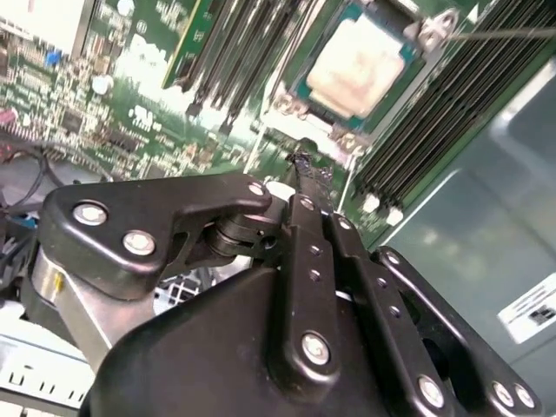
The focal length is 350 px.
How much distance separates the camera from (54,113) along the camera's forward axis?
20.9 centimetres

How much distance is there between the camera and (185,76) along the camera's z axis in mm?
184

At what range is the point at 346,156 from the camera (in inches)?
8.76

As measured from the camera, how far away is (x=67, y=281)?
68 millimetres

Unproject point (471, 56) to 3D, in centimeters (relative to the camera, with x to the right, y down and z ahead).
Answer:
(10.8, -8.3, 18.9)

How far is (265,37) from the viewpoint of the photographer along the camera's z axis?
18.4 cm

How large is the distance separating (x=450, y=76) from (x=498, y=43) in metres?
0.028

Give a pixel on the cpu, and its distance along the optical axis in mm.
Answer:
(358, 69), 187 mm

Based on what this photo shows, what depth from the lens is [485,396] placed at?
7.8 centimetres

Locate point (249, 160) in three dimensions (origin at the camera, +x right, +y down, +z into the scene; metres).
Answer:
(-0.017, -0.030, 0.226)

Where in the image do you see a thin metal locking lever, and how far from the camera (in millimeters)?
[494,33], 183 millimeters

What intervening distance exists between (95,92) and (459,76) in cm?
21.2

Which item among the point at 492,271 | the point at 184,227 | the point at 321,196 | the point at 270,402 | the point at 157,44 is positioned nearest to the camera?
the point at 270,402

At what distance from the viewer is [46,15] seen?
17.4 cm

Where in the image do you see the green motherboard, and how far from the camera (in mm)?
(130, 95), 204 mm

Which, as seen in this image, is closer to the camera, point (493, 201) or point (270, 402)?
point (270, 402)

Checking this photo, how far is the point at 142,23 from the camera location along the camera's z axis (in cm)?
18.3

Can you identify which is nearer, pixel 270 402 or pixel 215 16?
pixel 270 402

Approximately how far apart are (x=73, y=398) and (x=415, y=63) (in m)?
0.305

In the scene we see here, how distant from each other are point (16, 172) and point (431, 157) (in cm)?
27.6
